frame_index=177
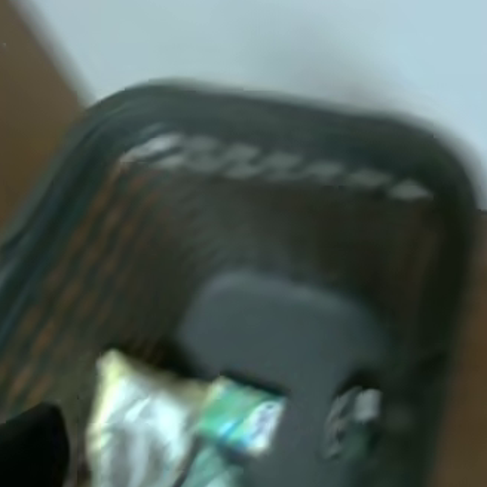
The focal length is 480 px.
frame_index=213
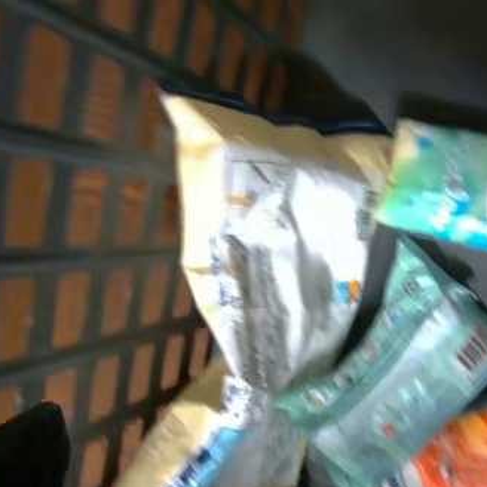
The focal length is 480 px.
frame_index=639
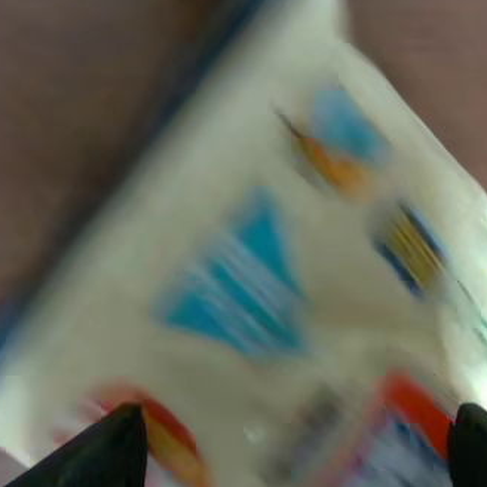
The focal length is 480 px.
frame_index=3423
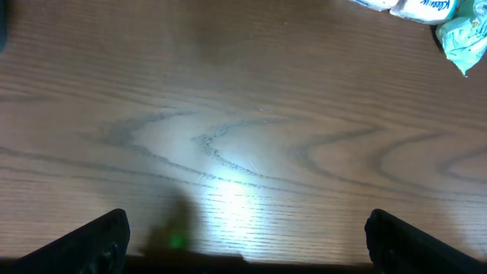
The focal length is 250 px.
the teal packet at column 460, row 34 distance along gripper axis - 19.7 centimeters
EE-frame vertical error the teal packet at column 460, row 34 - up by 5.7 centimeters
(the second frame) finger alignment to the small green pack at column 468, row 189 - right by 8.3 centimeters, up by 0.4 centimeters
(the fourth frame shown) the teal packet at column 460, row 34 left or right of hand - right
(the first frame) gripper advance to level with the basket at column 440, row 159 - 24.2 centimeters
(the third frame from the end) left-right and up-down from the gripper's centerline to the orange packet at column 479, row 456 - right by 8.9 centimeters, down by 11.2 centimeters
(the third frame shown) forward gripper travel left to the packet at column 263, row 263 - 4.6 centimeters
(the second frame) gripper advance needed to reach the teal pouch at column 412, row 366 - 11.6 centimeters
